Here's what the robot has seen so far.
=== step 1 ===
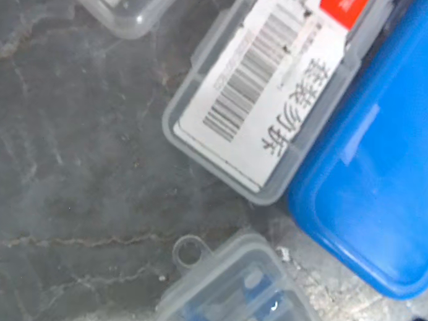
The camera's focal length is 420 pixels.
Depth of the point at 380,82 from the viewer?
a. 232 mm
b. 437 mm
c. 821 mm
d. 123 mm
d
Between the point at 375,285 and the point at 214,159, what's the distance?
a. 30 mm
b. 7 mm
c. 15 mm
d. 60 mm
d
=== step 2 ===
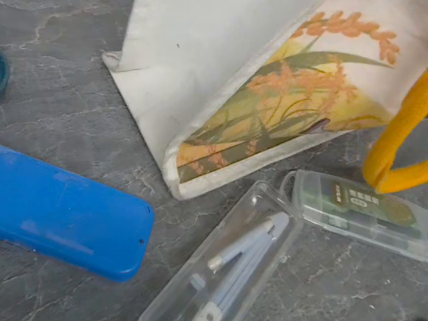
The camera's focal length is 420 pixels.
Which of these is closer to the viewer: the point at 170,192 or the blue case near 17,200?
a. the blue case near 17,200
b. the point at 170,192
a
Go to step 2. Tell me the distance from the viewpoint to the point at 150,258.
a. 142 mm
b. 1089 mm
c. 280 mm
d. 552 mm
c
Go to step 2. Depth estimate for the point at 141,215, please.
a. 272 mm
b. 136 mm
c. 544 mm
a
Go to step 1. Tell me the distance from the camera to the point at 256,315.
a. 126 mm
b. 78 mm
a
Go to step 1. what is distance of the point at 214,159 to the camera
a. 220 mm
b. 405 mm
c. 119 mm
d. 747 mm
c
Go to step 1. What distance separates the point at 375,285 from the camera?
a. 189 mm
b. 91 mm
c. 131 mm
c
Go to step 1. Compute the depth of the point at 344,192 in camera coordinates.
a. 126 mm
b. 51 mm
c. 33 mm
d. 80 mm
a
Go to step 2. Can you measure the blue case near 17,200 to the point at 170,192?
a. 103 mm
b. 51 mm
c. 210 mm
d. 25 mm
a
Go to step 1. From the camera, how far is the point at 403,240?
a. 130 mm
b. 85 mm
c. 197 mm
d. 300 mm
a
